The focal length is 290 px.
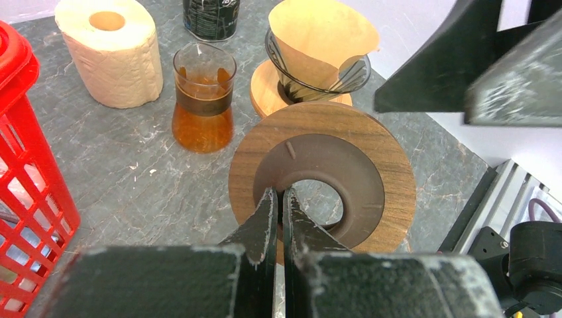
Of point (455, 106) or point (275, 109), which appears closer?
point (455, 106)

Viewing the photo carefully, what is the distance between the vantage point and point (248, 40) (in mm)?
576

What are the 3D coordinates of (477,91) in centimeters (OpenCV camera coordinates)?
(6.3, -2.2, 9.3)

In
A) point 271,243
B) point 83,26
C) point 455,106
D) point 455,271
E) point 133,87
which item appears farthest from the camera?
point 133,87

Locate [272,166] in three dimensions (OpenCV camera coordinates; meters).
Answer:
(-0.007, 0.004, 0.148)

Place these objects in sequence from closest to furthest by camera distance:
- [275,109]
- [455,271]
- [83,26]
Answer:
[455,271] → [275,109] → [83,26]

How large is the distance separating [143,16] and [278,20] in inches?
8.99

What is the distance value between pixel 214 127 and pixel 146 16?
173mm

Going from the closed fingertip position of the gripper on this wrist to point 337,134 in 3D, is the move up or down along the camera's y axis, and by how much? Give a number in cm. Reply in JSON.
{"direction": "up", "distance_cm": 3.1}

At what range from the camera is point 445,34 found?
0.537 feet

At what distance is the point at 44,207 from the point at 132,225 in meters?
0.115

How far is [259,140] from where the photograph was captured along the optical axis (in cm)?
14.9

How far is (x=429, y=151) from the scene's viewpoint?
541mm

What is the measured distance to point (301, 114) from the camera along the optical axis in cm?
14.1

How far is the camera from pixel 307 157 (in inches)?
5.56

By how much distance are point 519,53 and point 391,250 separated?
0.100 meters

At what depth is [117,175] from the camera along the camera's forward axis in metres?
0.366

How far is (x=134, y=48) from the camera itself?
1.146 ft

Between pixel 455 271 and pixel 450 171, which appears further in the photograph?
pixel 450 171

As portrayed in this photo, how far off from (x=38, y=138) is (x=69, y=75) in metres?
0.297

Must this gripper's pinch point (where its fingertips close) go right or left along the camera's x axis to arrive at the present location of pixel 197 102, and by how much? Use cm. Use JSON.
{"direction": "left", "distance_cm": 10.2}

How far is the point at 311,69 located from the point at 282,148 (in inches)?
4.65

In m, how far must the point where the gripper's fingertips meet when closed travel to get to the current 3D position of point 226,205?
0.250

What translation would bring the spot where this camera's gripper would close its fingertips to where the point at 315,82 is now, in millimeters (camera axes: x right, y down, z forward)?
(28, -86, 100)

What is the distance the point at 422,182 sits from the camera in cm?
49.4

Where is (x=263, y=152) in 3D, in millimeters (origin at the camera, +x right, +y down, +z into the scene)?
(-12, -4, 149)

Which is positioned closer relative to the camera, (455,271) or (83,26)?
(455,271)
